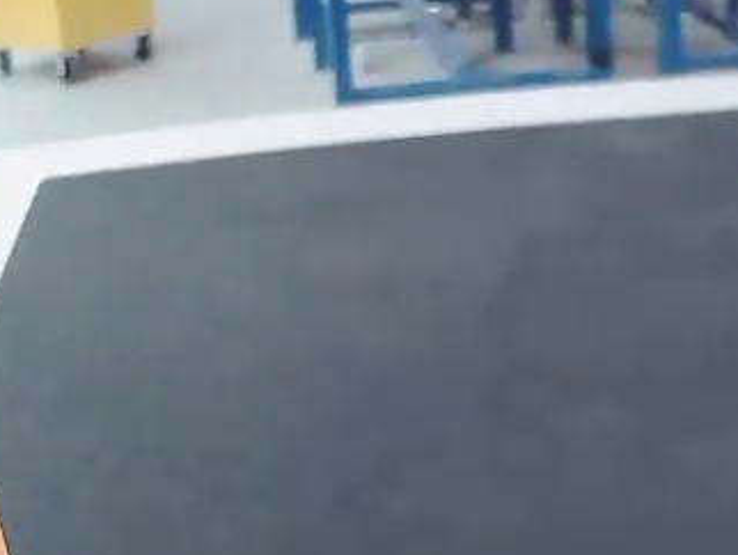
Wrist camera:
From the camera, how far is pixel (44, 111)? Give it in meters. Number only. 4.375
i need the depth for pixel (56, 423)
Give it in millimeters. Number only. 599
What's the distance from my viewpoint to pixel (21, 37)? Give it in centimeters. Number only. 485.9
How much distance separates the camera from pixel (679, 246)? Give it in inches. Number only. 29.3
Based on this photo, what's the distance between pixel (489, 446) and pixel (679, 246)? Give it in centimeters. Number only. 25.5
